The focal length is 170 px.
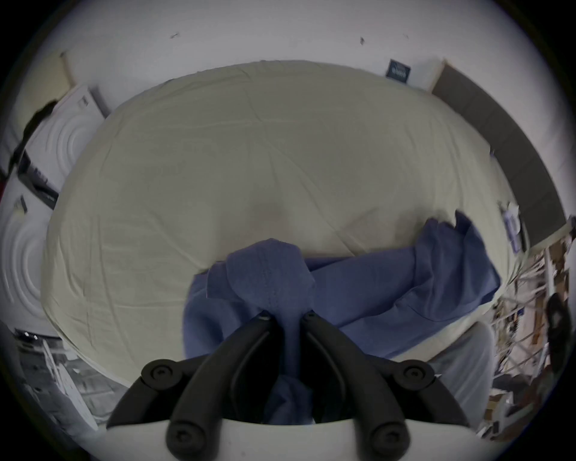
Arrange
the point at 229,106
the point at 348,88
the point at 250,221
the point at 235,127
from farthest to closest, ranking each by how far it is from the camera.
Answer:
the point at 348,88 → the point at 229,106 → the point at 235,127 → the point at 250,221

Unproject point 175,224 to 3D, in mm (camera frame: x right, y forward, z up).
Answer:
(-147, 190, 8)

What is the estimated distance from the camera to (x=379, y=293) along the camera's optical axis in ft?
0.535

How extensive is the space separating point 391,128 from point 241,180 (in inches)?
12.50

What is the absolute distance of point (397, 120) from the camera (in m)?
0.288

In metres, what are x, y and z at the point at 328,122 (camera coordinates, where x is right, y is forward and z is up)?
(0.073, 0.265, 0.199)

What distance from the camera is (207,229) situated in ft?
0.615

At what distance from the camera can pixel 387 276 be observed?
166mm

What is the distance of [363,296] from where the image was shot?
162mm

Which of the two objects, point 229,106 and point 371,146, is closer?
point 371,146

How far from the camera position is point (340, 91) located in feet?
1.089

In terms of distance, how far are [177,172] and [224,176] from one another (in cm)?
9.0

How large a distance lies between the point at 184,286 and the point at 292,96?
413mm

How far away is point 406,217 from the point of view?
0.194 metres

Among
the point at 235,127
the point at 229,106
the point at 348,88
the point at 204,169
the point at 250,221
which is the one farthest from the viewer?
the point at 348,88

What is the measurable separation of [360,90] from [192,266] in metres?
0.568

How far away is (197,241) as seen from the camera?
182mm

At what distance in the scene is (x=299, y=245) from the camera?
0.593 feet

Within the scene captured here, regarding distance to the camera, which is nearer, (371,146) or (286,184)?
(286,184)

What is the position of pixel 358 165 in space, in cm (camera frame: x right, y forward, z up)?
(10.2, 22.3, 9.5)

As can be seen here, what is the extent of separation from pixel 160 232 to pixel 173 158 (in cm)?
14.1

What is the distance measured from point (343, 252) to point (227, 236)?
129mm

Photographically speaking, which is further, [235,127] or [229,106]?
[229,106]
